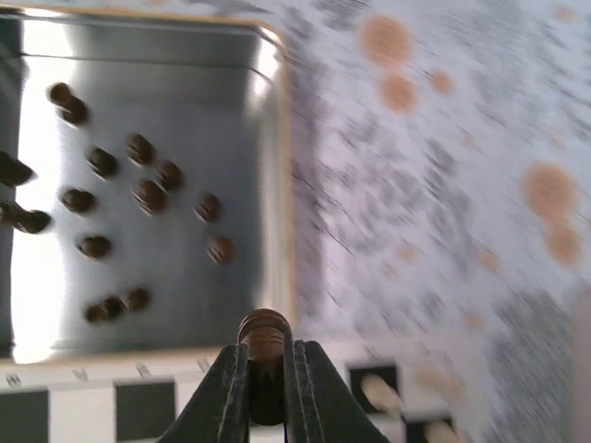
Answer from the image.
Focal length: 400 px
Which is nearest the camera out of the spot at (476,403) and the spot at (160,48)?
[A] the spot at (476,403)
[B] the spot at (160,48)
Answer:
B
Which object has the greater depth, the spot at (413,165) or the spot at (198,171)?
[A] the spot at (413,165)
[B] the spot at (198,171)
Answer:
A
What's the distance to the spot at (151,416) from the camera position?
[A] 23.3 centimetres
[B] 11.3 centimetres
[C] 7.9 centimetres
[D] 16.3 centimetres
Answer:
A
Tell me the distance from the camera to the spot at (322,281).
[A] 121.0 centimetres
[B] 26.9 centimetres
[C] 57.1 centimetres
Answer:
B
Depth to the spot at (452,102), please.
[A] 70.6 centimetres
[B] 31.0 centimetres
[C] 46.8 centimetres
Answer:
B
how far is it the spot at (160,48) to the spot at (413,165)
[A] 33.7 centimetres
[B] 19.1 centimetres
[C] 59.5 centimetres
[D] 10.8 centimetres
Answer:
B
